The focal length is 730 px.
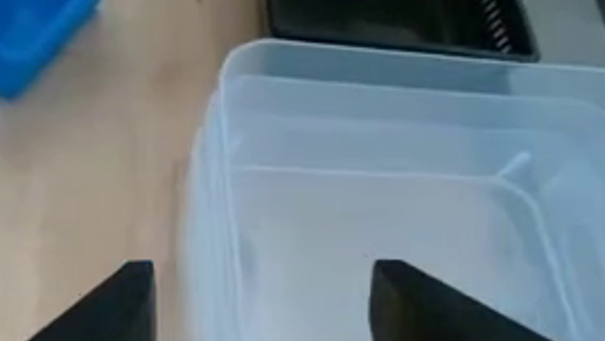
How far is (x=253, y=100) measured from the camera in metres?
0.30

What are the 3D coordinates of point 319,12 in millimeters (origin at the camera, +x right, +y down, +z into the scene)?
(9, -99, 462)

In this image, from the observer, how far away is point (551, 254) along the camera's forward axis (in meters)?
0.37

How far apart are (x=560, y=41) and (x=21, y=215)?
1714 millimetres

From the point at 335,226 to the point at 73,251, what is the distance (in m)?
0.13

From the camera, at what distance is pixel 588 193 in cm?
34.9

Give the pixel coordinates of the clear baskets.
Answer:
[461,251]

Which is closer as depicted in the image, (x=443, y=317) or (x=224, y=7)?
(x=443, y=317)

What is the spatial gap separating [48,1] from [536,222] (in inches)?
11.24

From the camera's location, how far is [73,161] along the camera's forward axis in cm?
35.8

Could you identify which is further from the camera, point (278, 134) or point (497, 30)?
point (497, 30)

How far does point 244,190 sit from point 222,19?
0.12 meters

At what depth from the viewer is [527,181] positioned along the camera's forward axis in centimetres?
37.4

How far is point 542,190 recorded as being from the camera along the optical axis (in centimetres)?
37.0

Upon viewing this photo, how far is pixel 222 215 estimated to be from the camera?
0.869ft

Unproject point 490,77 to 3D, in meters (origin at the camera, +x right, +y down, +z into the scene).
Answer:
(0.076, -0.039, 0.318)

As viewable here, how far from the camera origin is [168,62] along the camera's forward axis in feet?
1.34

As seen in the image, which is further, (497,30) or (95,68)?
(497,30)
